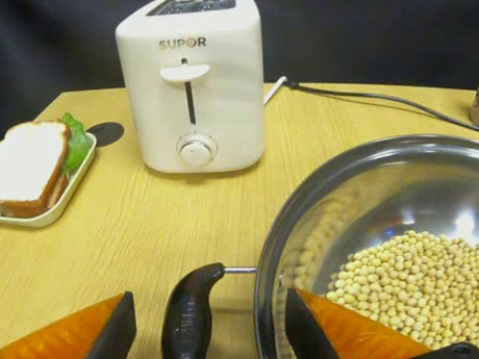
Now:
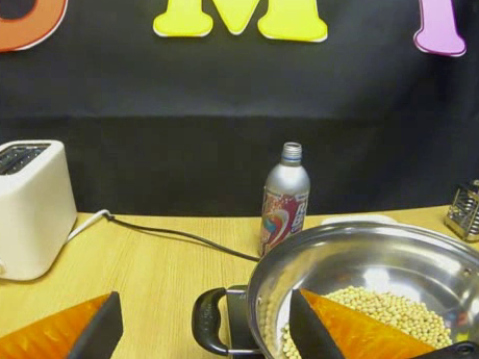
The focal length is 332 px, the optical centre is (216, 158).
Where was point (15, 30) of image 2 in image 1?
out of view
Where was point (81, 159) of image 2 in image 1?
hidden
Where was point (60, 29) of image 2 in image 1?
out of view
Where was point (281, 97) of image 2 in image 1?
out of view
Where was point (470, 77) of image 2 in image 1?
out of view
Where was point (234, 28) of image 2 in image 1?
out of view
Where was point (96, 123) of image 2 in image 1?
out of view
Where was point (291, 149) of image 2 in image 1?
out of view
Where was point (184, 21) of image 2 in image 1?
out of view
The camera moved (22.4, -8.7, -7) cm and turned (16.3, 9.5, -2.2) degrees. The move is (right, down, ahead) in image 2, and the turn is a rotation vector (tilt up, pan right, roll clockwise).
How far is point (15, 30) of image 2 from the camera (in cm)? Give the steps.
In image 1: out of view, so can't triangulate
Estimated depth: about 52.4 cm
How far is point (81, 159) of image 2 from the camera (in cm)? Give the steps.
In image 1: hidden, so can't triangulate
Estimated depth: about 63.8 cm
